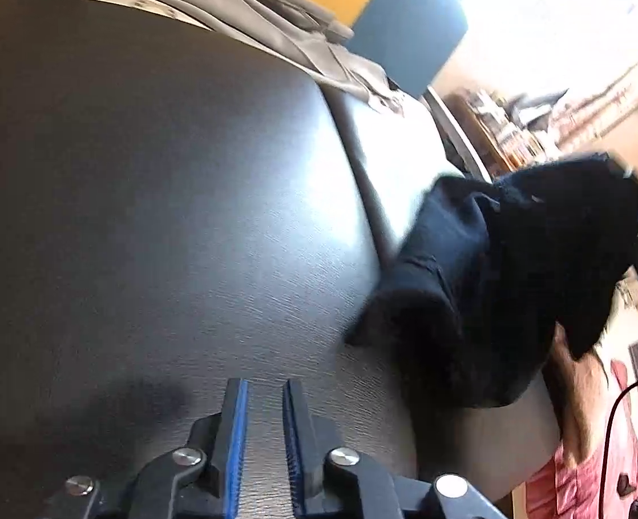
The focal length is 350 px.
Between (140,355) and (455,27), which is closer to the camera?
(140,355)

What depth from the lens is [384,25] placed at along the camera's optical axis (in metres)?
0.889

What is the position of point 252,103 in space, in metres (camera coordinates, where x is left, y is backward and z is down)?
(0.062, -0.326, -0.158)

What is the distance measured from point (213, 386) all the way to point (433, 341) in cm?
19.5

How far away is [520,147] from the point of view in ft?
4.571

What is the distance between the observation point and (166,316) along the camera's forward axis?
0.544 feet

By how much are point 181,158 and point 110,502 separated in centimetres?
22.3

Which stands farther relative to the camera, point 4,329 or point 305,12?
point 305,12

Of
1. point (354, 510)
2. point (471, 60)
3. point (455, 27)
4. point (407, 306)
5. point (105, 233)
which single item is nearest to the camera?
point (354, 510)

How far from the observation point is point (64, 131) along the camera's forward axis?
0.591 feet

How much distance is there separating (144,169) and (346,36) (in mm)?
877

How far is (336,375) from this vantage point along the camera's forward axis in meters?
0.215

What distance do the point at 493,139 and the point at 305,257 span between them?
4.850 feet

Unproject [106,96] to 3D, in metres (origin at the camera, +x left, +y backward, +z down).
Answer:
(0.159, -0.218, -0.134)

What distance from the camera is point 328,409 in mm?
198

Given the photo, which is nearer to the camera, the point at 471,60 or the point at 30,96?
the point at 30,96

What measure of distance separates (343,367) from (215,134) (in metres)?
0.204

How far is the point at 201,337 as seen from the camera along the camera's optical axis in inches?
6.78

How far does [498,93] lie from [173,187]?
5.921 feet

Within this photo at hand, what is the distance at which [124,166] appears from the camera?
0.196 metres

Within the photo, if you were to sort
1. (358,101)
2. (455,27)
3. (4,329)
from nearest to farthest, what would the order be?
(4,329) → (358,101) → (455,27)

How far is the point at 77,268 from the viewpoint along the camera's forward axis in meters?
0.146

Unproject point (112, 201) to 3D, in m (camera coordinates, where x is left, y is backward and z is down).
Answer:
(0.119, -0.178, -0.037)
